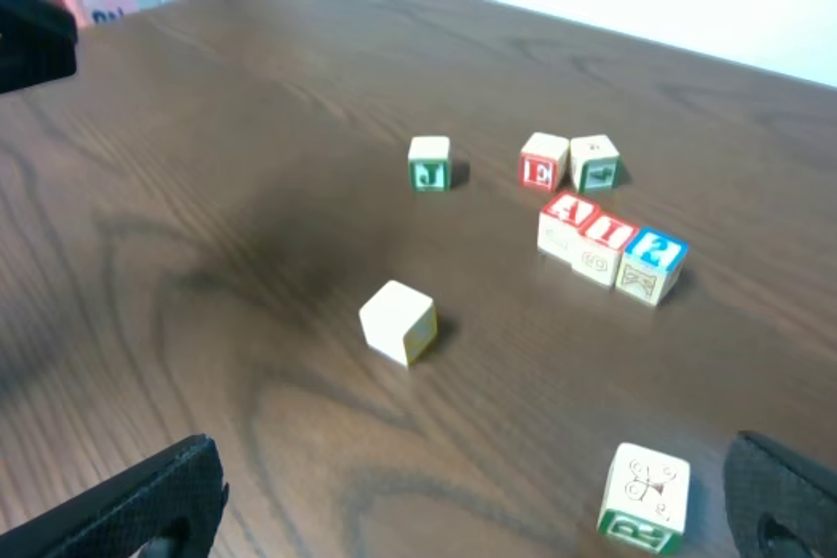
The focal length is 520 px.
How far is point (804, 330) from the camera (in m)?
0.300
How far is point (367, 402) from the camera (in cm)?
27.9
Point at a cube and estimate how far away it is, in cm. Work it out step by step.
Pixel: (656, 252)
Opposite edges: (635, 298), (665, 234)
Size in the image = √((665 - 635)² + (298 - 234)²) = 71 px
Real size ≈ 4.2 cm
Depth = focal length × real size / size in the image = 520 × 4.2 / 71 = 30.8 cm
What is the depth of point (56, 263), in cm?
36.8
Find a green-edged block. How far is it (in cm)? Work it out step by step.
Pixel: (620, 525)
Opposite edges: (602, 519), (677, 547)
Size in the image = √((677 - 602)² + (547 - 519)²) = 80 px
Real size ≈ 3.1 cm
Depth = focal length × real size / size in the image = 520 × 3.1 / 80 = 20.1 cm
